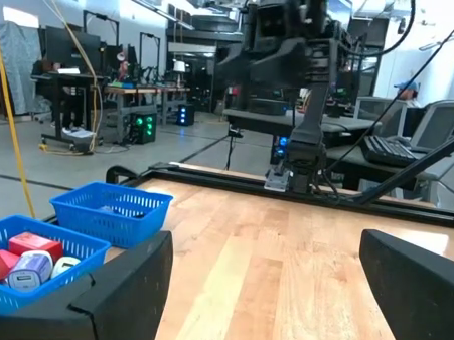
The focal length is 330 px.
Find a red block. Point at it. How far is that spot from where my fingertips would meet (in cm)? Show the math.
Where the fingertips would meet: at (265, 241), depth ≈ 11.0 cm
Red block: at (27, 241), depth ≈ 36.9 cm
Forward = object depth − fingertip depth = 36.9 − 11.0 = 25.9 cm
Right of the fingertips ≈ -24.7 cm
Down from the fingertips ≈ 4.6 cm
Total distance = √(forward² + right² + down²) = √(25.9² + (-24.7)² + 4.6²) = 36.1 cm
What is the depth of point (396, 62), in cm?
379.0
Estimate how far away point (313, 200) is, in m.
0.74
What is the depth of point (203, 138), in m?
4.56
